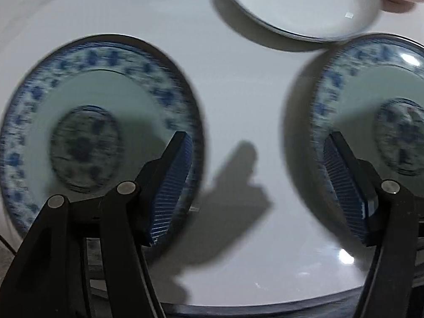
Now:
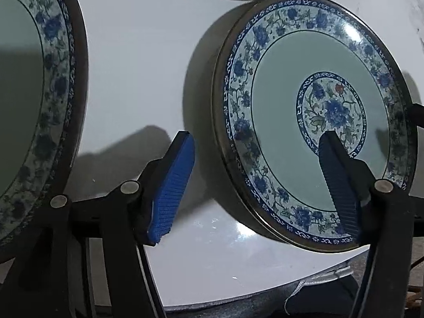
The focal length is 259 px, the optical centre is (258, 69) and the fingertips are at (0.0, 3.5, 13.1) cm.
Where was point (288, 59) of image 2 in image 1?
[361, 94]
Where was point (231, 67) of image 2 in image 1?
[313, 109]
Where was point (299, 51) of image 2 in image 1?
[370, 85]
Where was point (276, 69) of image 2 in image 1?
[352, 103]
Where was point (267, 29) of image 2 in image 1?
[340, 72]
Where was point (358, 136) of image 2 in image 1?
out of view
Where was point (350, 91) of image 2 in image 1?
[419, 110]
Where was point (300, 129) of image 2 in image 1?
[378, 151]
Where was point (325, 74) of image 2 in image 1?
[394, 100]
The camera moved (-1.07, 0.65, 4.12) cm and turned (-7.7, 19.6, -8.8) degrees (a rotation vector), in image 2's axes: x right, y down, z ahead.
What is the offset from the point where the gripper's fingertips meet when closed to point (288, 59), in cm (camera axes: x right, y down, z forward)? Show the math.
Same point in image 1: (361, 94)
Lens distortion: too large to triangulate
Depth by eye ≈ 18.9 cm
Right of the camera = (x − centre x) × depth ÷ focal length = (288 − 258) × 18.9 ÷ 259 = 2.2 cm
Down from the camera = (y − centre y) × depth ÷ focal length = (59 − 69) × 18.9 ÷ 259 = -0.7 cm
Offset = (right, down, depth) − fingertips = (2.2, -0.7, 18.9) − (0.0, 3.5, 13.1) = (2.2, -4.2, 5.8) cm
Between the fingers? no
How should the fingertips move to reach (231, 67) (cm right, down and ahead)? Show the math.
Same point in image 1: (313, 109)
Lens distortion: too large to triangulate
Depth by eye ≈ 15.1 cm
Right of the camera = (x − centre x) × depth ÷ focal length = (231 − 258) × 15.1 ÷ 259 = -1.6 cm
Down from the camera = (y − centre y) × depth ÷ focal length = (67 − 69) × 15.1 ÷ 259 = -0.1 cm
Offset = (right, down, depth) − fingertips = (-1.6, -0.1, 15.1) − (0.0, 3.5, 13.1) = (-1.6, -3.6, 2.0) cm
Between the fingers? no
